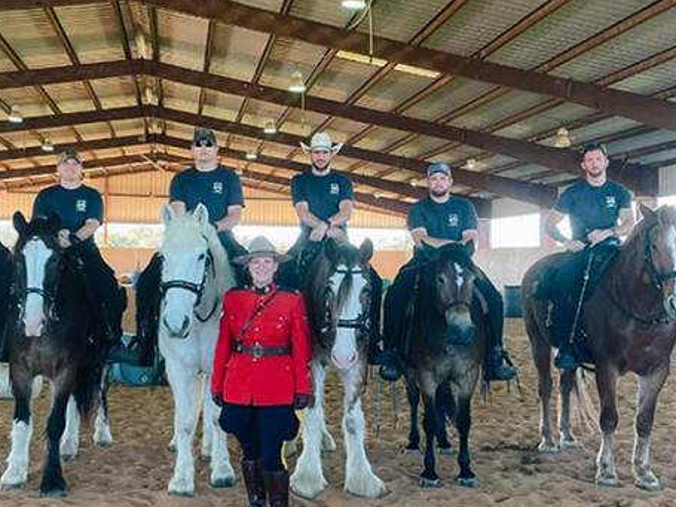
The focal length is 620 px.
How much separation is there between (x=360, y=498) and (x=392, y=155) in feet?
69.7

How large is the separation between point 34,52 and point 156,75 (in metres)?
2.97

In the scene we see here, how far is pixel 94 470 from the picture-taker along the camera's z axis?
16.0ft

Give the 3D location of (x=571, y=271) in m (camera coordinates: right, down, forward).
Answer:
(1.89, 0.15, 4.93)

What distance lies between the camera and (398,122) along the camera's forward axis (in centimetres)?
1837

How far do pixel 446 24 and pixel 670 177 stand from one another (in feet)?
35.8

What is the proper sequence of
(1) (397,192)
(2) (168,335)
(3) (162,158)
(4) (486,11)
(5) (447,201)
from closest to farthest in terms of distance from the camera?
(2) (168,335) → (5) (447,201) → (4) (486,11) → (1) (397,192) → (3) (162,158)

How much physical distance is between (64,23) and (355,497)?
13.7 meters

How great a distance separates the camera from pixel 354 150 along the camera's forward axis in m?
24.1

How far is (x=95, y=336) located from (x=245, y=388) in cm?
200

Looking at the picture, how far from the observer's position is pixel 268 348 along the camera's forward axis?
11.2ft

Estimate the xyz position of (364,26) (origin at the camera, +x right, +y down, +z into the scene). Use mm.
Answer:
(544, -4460, 12389)

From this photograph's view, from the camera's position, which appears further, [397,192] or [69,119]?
[397,192]

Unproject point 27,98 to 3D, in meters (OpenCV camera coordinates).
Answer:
(-9.81, -4.88, 20.50)

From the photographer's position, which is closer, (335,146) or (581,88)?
(335,146)

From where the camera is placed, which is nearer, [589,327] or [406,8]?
[589,327]

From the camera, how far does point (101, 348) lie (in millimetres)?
4953

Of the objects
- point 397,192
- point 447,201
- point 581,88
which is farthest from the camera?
point 397,192

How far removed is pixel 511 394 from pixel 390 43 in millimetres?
7743

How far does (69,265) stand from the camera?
15.1 ft

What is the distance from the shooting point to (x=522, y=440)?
18.7 feet

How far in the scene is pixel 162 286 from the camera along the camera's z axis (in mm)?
3876

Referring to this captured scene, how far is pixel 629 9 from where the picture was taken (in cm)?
983
